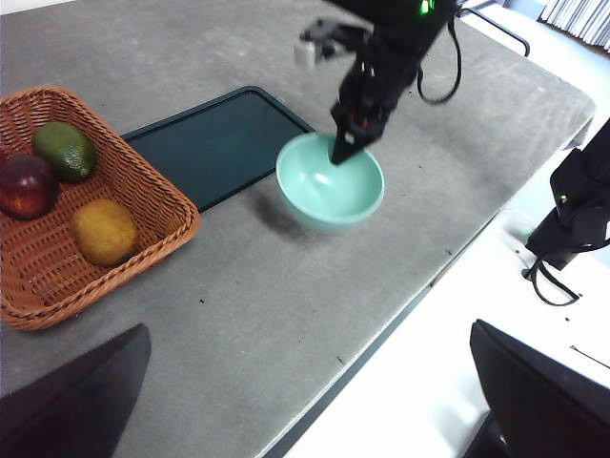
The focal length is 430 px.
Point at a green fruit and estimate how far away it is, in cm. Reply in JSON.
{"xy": [66, 152], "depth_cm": 47.7}
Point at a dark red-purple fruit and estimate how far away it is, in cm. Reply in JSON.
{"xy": [26, 186], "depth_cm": 43.8}
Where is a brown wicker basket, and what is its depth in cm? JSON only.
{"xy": [182, 224], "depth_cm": 44.7}
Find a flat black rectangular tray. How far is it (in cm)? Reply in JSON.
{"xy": [220, 143], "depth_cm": 61.2}
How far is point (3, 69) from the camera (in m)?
0.63
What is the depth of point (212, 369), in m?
0.42
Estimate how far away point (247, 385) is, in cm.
41.5
